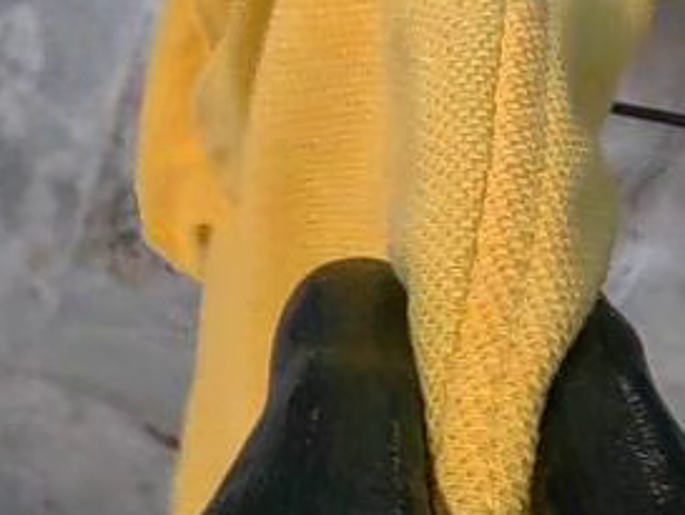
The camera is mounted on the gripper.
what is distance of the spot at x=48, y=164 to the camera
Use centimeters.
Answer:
128.3 cm.
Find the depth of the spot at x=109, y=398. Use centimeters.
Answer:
102.2 cm.
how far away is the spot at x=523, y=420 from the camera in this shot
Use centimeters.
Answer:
6.7 cm.
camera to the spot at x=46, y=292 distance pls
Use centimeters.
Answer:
112.0 cm.
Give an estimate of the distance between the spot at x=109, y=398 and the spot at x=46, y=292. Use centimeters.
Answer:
16.7 cm.
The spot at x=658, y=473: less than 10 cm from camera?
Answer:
Yes.
